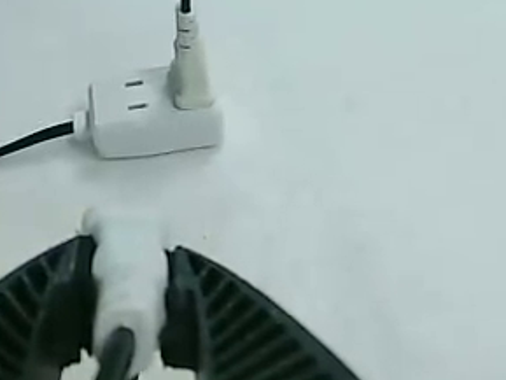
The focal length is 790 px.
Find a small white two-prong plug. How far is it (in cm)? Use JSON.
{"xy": [125, 242], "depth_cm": 12.9}
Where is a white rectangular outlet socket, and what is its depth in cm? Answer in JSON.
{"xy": [142, 126], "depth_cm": 28.6}
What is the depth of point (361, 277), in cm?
25.6
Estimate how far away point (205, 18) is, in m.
0.34
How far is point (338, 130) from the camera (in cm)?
29.2
